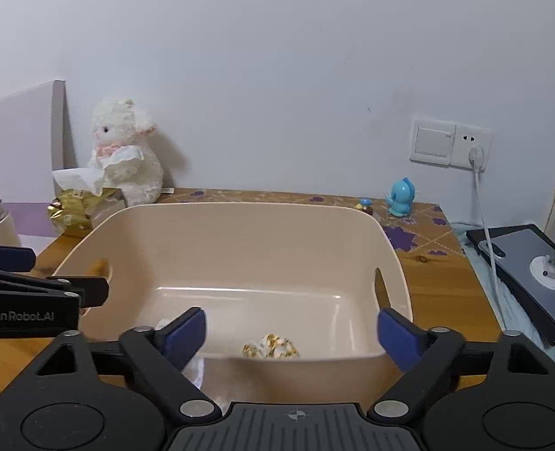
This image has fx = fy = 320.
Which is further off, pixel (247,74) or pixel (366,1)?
pixel (247,74)
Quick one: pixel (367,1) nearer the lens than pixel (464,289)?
no
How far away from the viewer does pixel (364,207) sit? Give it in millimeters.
roughly 591 mm
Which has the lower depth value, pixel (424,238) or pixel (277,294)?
pixel (277,294)
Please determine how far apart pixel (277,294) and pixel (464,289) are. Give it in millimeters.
roughly 261 mm
